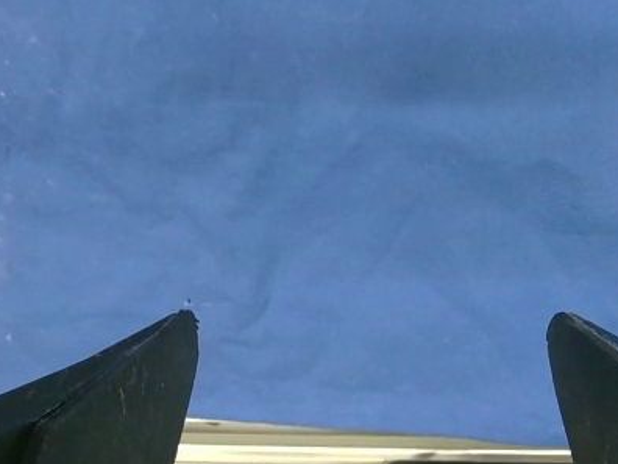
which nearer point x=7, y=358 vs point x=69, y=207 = Point x=69, y=207.
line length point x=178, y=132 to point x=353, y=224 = 77 mm.
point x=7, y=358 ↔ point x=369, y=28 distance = 253 mm.
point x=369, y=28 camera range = 210 mm.
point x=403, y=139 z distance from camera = 230 mm.
